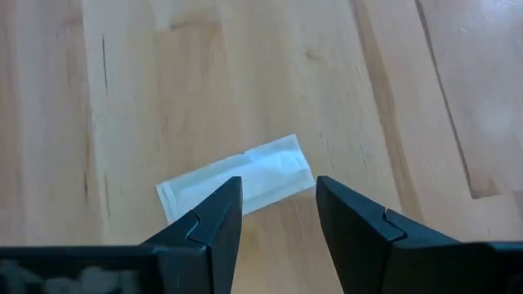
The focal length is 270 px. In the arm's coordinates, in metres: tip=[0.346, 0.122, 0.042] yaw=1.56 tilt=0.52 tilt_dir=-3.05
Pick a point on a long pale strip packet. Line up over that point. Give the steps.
Long pale strip packet: pixel (265, 171)
Spot straight below the gripper: (283, 190)
Gap right in the image ~ -0.010 m
Gap up in the image ~ 0.011 m
Image right, in the arm's axes = (cos(yaw), sin(yaw)) = (cos(1.56), sin(1.56)) = (0.011, 1.000)
Image up, in the arm's axes = (-sin(yaw), cos(yaw)) = (-1.000, 0.011)
Move = gap right * image right + gap up * image up = -0.010 * (0.011, 1.000) + 0.011 * (-1.000, 0.011) = (-0.011, -0.010) m
Goal = tip + move = (0.346, 0.122) + (-0.011, -0.010) = (0.335, 0.112) m
Distance to move = sqrt((-0.011)**2 + (-0.010)**2) = 0.015 m
Lined up before moving (within 0.02 m)? 0.015 < 0.02, so yes
